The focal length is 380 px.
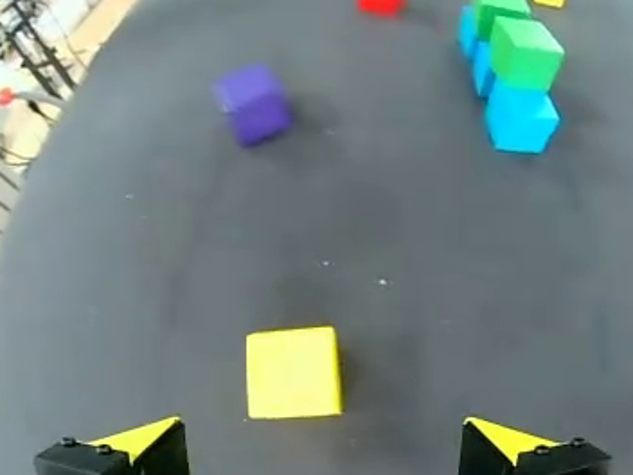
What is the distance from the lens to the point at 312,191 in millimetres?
192

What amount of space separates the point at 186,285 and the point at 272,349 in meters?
0.072

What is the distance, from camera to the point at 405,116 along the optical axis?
21.0cm

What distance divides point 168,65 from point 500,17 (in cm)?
24.0

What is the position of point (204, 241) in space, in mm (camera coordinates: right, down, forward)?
(-57, 1, 187)

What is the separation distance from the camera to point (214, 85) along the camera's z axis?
244 millimetres

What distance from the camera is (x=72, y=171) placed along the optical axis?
230 mm

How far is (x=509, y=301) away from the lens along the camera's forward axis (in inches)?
6.08

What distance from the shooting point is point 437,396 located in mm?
140

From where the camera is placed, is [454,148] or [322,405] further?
[454,148]

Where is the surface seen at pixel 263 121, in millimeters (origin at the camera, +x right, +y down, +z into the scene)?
(-29, -64, 202)

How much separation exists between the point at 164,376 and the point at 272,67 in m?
0.205

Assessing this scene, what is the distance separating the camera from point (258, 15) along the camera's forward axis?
0.938 feet

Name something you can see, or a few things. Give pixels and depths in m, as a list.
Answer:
- yellow cube [292,371]: 0.123 m

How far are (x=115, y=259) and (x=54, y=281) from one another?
49 mm

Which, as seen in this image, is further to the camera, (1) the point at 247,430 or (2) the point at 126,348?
(2) the point at 126,348

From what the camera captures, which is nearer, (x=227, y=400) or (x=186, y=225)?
(x=227, y=400)

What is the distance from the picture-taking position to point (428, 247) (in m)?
0.171
